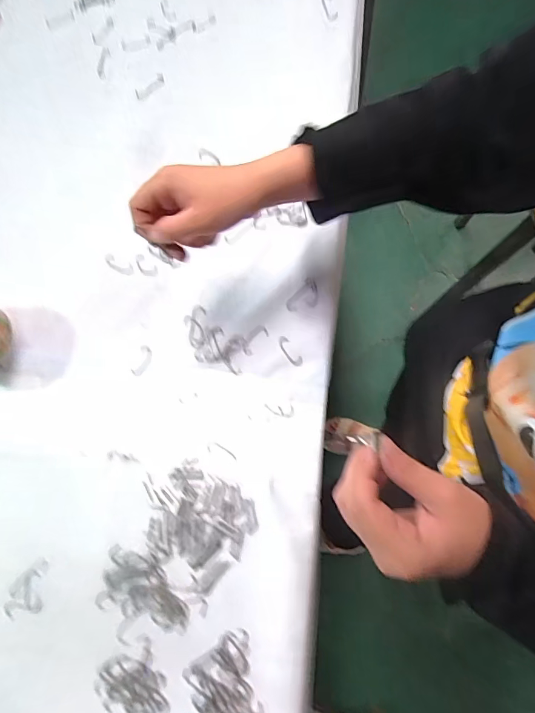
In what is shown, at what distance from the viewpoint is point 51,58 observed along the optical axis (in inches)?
22.38

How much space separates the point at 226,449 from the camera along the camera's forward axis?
0.417 m

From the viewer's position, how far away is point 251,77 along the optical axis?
0.581 m

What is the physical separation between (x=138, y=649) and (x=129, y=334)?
0.307 metres

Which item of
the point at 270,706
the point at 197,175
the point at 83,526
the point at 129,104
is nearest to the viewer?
the point at 197,175

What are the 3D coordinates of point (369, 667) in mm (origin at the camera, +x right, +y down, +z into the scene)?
(270, 814, 1036)

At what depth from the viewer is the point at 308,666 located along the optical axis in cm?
36.8

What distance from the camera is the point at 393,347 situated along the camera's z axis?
3.988ft

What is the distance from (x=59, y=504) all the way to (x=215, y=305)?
10.29 inches

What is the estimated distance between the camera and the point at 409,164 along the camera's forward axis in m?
0.307

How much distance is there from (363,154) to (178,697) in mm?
496

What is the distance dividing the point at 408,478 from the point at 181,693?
1.025ft

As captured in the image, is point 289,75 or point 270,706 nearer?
point 270,706

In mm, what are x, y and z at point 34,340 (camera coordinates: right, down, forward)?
(-260, -18, 461)

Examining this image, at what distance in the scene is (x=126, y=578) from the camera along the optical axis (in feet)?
1.286

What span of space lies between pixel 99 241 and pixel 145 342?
0.149m

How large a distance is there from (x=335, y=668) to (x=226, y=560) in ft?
2.953

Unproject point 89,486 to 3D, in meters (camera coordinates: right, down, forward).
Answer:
(-0.180, 0.132, 0.419)

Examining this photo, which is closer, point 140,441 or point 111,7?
point 140,441

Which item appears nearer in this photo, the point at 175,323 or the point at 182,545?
the point at 182,545

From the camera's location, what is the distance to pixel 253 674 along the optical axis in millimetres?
364

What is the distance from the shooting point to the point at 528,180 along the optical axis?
28.3 centimetres

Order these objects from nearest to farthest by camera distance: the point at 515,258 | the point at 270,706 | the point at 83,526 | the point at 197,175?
the point at 197,175
the point at 270,706
the point at 83,526
the point at 515,258
